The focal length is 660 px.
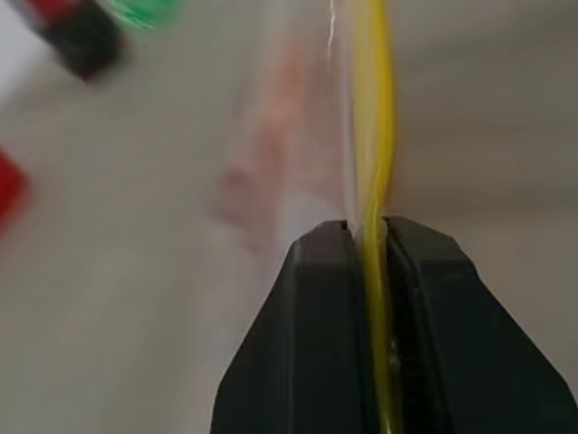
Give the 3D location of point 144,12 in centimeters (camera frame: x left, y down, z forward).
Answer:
(12.6, -18.0, 57.0)

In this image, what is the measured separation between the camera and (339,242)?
0.084 metres

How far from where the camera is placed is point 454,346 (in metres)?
0.066

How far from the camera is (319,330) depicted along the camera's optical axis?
69 mm

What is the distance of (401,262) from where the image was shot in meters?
0.079

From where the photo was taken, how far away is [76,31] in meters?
0.509

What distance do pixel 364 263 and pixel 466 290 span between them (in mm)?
16

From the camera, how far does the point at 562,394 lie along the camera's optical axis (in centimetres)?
6.4

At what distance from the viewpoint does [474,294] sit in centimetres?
7.2

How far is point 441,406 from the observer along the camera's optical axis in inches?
2.41

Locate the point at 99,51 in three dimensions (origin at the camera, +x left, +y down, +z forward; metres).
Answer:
(0.152, -0.134, 0.524)

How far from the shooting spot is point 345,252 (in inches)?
3.21

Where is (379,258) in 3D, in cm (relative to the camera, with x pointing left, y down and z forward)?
(-1.2, 0.5, 8.6)
